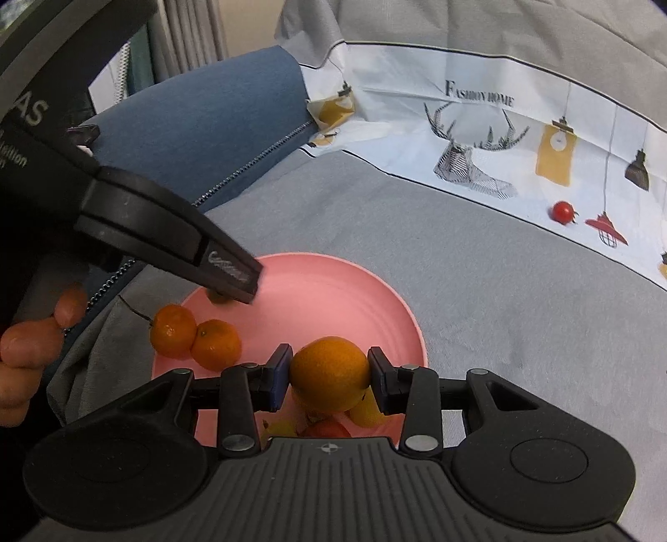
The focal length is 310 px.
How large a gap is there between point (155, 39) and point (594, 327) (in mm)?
981

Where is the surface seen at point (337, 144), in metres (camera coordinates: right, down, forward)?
(0.010, -0.210, 0.457)

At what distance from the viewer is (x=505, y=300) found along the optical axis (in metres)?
0.257

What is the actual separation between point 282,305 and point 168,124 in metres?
0.231

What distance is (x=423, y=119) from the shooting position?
1.550 ft

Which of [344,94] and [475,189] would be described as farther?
[344,94]

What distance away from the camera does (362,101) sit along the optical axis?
487mm

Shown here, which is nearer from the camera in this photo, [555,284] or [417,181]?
[555,284]

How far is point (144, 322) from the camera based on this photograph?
0.239 metres

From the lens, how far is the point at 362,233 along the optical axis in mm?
324

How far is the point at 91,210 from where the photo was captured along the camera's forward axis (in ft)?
0.206

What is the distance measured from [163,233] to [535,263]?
338 mm

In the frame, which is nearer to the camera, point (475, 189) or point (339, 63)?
point (475, 189)

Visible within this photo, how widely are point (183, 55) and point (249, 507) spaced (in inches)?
35.73

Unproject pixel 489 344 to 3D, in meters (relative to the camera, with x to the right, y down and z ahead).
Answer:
(0.130, 0.053, 0.230)

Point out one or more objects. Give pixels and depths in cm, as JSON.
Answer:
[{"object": "cherry tomato", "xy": [563, 212], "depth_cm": 31.2}, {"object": "plate", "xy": [334, 292], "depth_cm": 26.0}]

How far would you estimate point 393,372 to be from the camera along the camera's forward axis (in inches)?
4.10

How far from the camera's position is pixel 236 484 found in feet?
0.146
